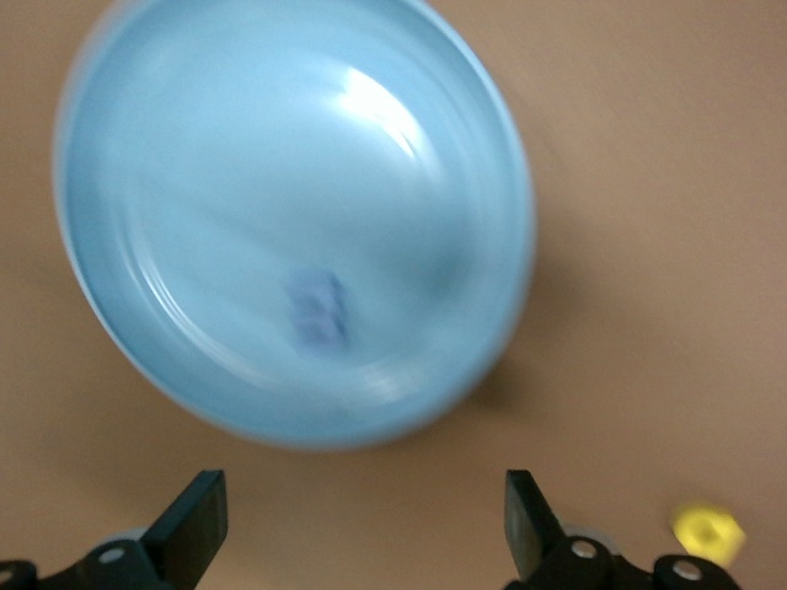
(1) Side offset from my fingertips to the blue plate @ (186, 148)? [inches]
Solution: From here, 3.2 inches left.
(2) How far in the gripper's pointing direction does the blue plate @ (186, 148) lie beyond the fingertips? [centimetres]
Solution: Roughly 5.2 centimetres ahead of the tips.
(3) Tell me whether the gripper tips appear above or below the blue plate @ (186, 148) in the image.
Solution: In the image, the gripper tips are below the blue plate @ (186, 148).
